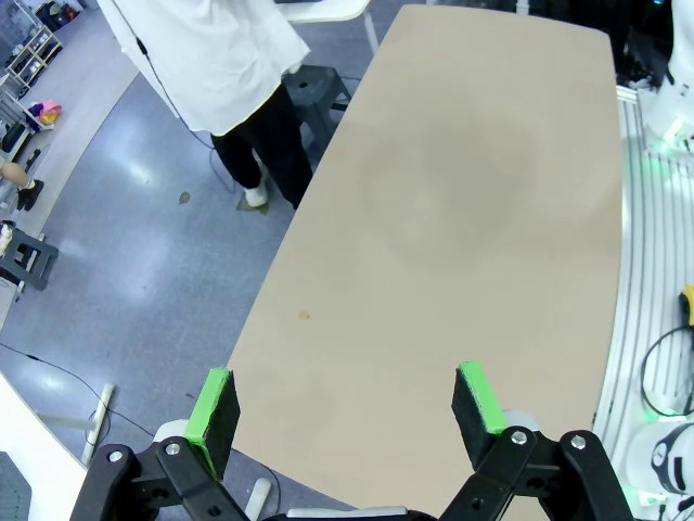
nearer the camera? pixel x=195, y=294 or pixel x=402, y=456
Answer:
pixel x=402, y=456
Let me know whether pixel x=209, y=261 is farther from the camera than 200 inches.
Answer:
no
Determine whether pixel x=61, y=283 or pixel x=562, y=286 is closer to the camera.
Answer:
pixel x=562, y=286
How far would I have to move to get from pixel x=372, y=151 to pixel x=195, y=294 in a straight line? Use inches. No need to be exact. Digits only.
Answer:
55
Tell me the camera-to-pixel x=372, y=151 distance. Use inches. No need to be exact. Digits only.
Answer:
30
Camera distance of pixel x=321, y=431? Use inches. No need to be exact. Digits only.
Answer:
23
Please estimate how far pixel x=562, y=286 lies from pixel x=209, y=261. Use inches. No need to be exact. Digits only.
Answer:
66
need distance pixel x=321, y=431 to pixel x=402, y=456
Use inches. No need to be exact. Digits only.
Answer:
5
